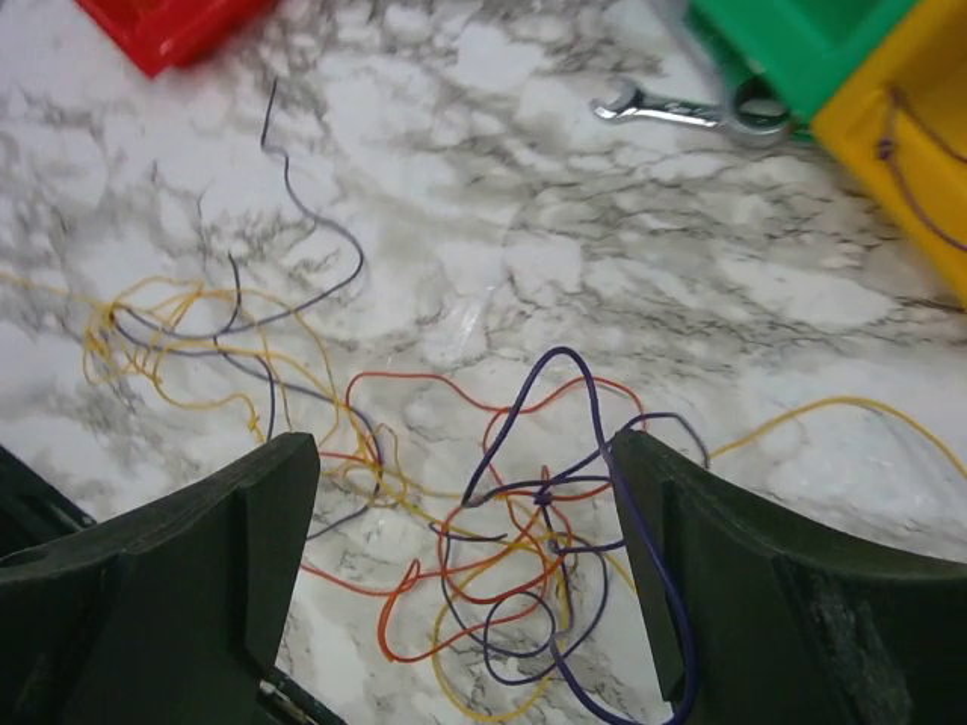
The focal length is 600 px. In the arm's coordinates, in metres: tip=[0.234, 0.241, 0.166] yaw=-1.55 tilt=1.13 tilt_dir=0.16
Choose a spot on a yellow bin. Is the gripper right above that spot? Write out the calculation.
Yellow bin: at (895, 121)
Where the gripper would land: (565, 474)
Gap right in the picture ≈ 0.145 m
Gap up in the picture ≈ 0.129 m
Picture right, in the arm's axes = (cos(yaw), sin(yaw)) = (cos(-1.55), sin(-1.55)) = (0.021, -1.000)
Picture up, in the arm's axes = (-sin(yaw), cos(yaw)) = (1.000, 0.021)
Move = gap right × picture right + gap up × picture up = 0.145 × (0.021, -1.000) + 0.129 × (1.000, 0.021) = (0.132, -0.142) m
Goal = tip + move = (0.234, 0.241) + (0.132, -0.142) = (0.366, 0.099) m
Length of the move = √(0.132² + (-0.142)²) = 0.194 m
Lined up (within 0.02 m)? 0.194 ≥ 0.02, so no
